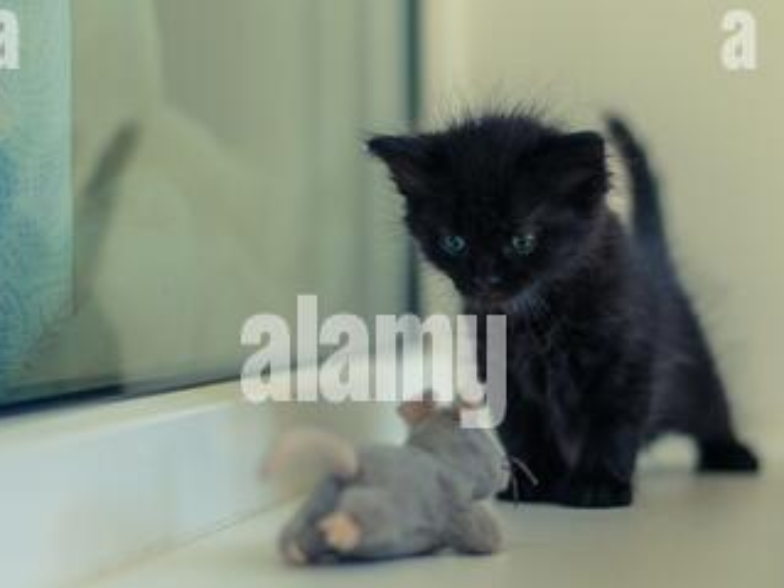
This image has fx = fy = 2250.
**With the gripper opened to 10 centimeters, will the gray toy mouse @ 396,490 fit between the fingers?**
Yes.

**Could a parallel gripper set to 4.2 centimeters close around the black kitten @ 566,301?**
No.

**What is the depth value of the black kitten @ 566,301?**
93.9 centimeters.

